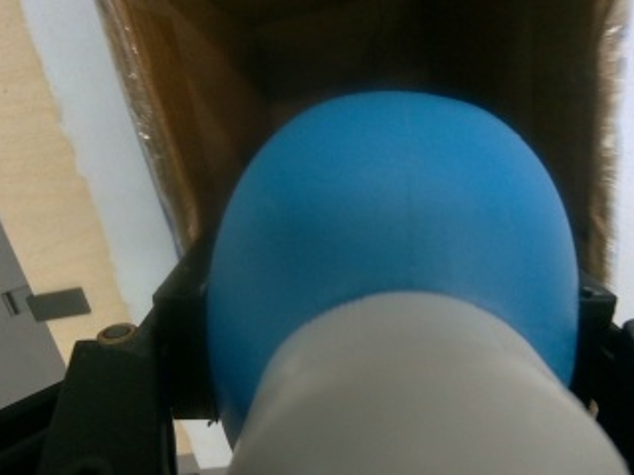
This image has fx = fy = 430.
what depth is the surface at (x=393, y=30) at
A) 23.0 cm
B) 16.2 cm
A)
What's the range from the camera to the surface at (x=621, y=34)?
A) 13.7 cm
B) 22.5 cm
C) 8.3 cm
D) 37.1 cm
C)
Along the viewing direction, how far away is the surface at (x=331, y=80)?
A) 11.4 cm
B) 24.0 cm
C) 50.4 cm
B)
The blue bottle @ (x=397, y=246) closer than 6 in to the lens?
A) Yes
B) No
A)
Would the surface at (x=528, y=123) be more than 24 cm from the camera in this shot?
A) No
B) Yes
A)
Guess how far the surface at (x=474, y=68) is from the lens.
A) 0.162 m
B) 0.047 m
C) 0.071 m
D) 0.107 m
A)
